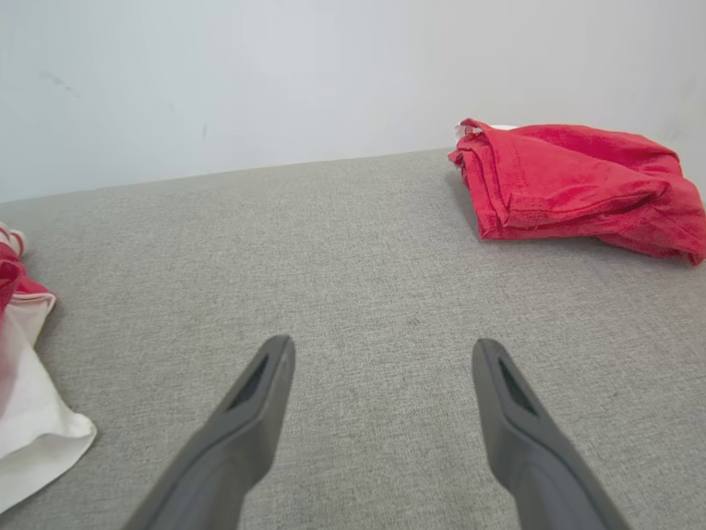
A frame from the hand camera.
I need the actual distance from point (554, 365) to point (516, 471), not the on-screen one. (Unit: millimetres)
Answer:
145 mm
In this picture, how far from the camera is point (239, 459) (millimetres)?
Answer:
74 mm
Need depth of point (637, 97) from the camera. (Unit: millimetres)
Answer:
707 mm
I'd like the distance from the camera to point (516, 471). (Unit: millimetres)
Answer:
79 mm
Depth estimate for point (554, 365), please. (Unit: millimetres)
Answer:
208 mm
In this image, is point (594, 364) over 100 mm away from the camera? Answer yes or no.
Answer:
Yes
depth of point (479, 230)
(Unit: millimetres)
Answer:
290 mm
